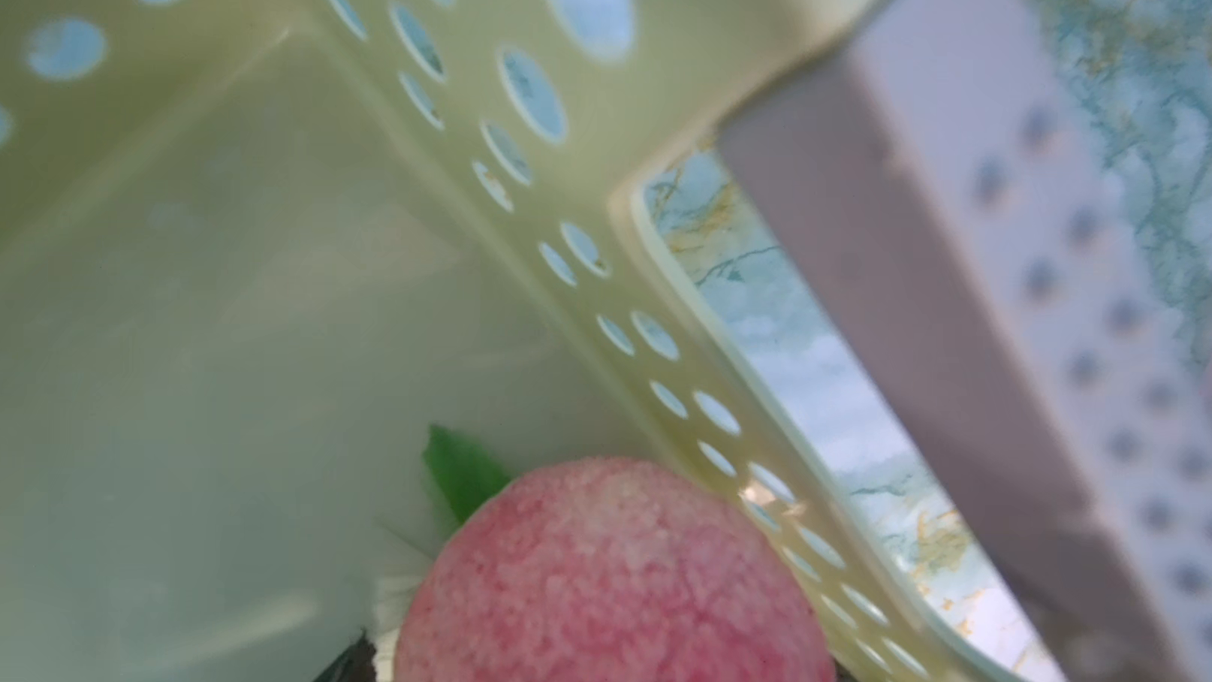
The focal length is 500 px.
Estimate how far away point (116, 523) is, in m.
0.09
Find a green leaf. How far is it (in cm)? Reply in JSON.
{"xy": [470, 478], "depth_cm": 10.2}
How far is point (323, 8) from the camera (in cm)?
7.9
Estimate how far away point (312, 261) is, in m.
0.09
